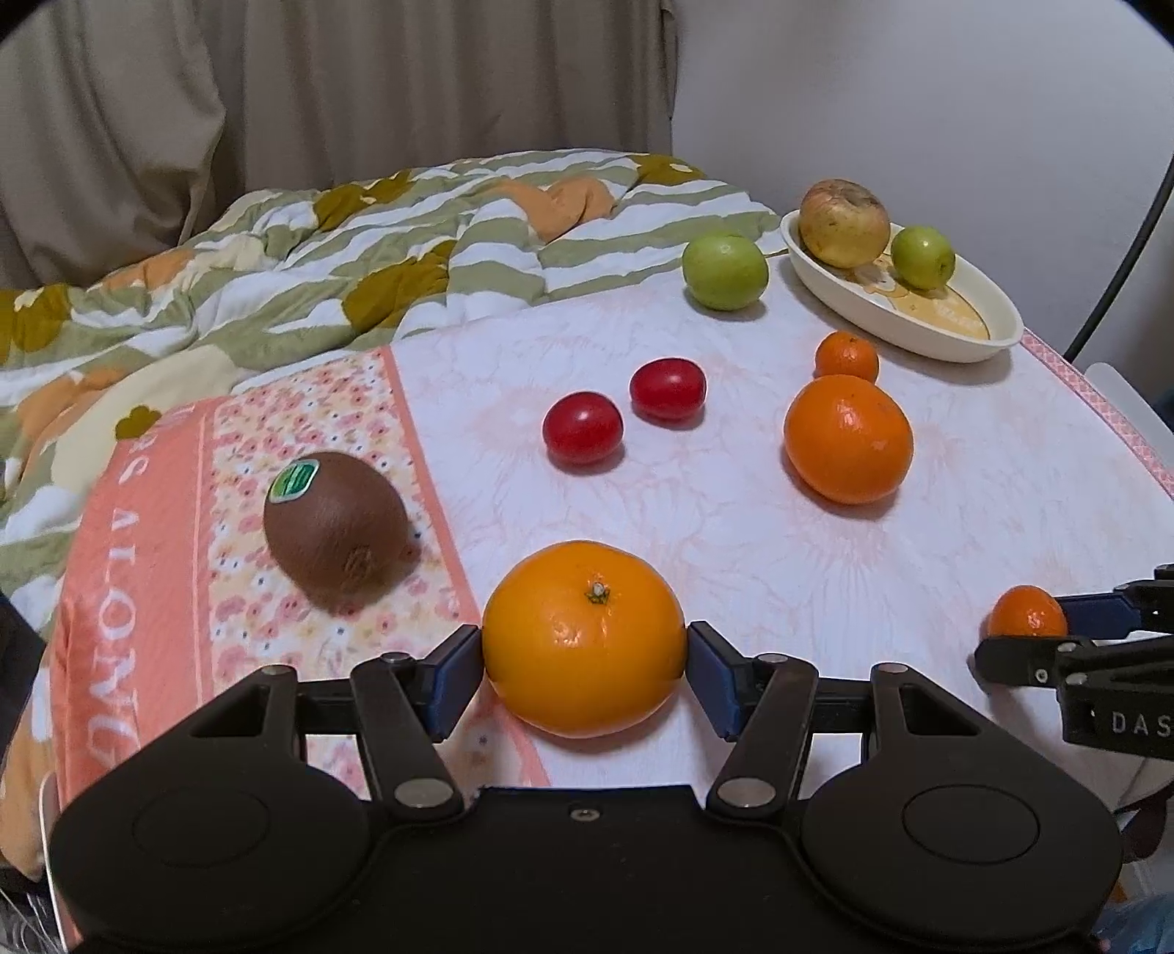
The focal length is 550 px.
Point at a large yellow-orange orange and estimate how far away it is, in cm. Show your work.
Location: (585, 609)
Edge pixels: (483, 653), (684, 624)
Size in the image = sqrt((684 - 483)**2 + (653 - 624)**2) = 203 px
True size ~ 5.4 cm
Depth = focal length * true size / size in the image = 550 * 5.4 / 203 = 14.6 cm
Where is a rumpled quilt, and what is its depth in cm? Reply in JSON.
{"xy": [330, 279], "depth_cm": 66.6}
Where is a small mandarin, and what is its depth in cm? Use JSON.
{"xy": [847, 357], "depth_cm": 25.6}
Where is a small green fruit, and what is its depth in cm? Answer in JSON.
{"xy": [922, 257], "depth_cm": 33.0}
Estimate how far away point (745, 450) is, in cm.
24.3
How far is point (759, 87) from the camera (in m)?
0.877
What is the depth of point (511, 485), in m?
0.227
